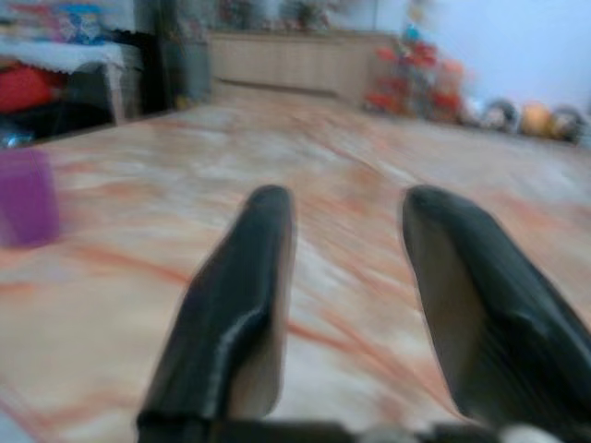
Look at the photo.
1. How much further from the lens than the point at (462,202) is the point at (308,180)?
47.0 centimeters
2. How much further from the lens than the point at (410,202) is the point at (494,187)?
43.3 centimeters
3. How much further from the lens than the point at (528,197) is the point at (395,161)?
13.7 centimeters
4. From the camera, how far is the point at (356,375)?
23.7 centimeters
5. Could you tell me how far apart the point at (356,375) and the point at (308,180) really are?
34.8 centimeters
